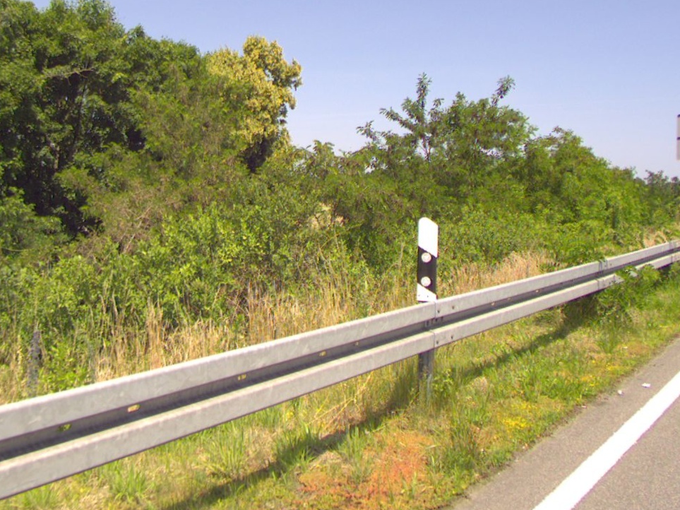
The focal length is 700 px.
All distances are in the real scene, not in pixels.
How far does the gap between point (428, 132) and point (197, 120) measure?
51.5ft

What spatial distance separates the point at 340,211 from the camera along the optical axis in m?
11.5

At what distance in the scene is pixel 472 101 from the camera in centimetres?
2712

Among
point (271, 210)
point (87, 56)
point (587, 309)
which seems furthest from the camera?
point (87, 56)

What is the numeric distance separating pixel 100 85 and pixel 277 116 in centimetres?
1070

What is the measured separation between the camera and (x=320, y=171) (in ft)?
34.7

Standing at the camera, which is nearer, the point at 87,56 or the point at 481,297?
the point at 481,297

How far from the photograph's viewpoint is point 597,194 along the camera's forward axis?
28.6 m

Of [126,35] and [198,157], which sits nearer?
[198,157]

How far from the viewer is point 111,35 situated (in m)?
27.8

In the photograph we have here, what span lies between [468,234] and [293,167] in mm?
5837

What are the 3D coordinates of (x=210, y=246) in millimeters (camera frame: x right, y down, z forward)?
(-1662, -91, 8999)

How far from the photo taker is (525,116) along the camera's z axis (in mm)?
23809

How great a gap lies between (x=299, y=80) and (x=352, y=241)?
24.6 meters

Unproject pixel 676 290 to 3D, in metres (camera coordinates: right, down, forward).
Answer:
(4.61, 0.42, 11.07)

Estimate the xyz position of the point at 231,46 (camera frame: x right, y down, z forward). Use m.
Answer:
(-5.47, -10.25, 34.84)

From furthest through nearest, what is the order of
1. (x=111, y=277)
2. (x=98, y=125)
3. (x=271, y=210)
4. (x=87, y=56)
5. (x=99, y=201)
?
1. (x=98, y=125)
2. (x=87, y=56)
3. (x=99, y=201)
4. (x=271, y=210)
5. (x=111, y=277)

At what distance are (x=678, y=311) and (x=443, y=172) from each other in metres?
14.5

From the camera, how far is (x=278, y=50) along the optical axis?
33.0m

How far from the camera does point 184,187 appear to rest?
32.3ft

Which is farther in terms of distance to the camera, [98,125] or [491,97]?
[98,125]

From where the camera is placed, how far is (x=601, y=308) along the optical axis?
8.33m

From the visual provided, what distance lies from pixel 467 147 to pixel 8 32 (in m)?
16.9
